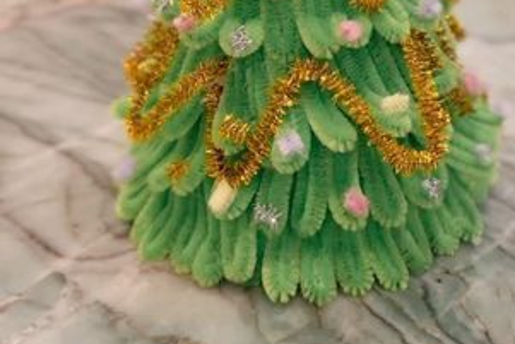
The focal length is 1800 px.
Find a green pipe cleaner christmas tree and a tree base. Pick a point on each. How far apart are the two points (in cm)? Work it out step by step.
Green pipe cleaner christmas tree: at (301, 23), depth ≈ 65.1 cm
Tree base: at (324, 245), depth ≈ 65.7 cm
Difference in the image plane ≈ 8.2 cm
Depth difference = 65.7 − 65.1 = 0.6 cm
Straight-line distance = √(difference in the image plane² + depth difference²) = √(8.2² + 0.6²) = 8.2 cm
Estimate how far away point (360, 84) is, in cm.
65.9
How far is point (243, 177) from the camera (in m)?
0.648
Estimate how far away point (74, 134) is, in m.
0.780
